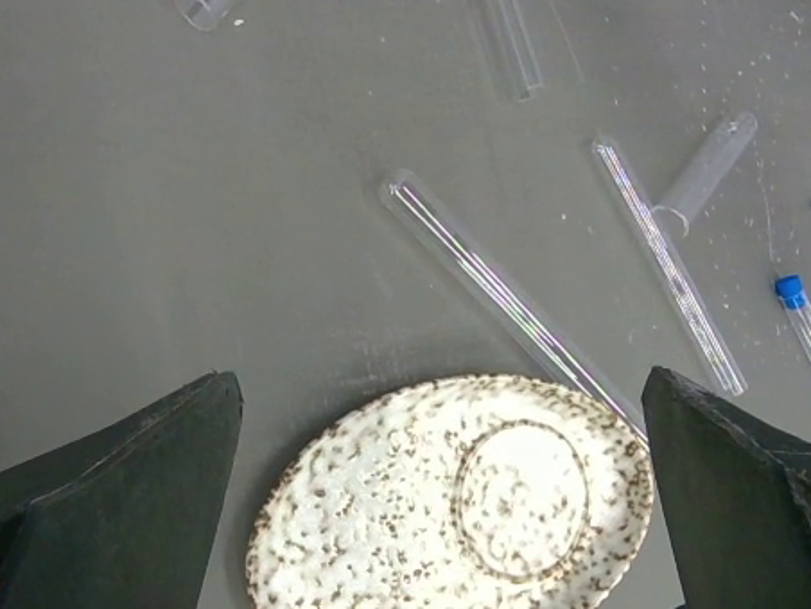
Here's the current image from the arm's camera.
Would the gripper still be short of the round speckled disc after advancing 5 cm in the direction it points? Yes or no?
No.
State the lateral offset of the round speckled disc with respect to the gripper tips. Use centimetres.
Right by 1.0 cm.
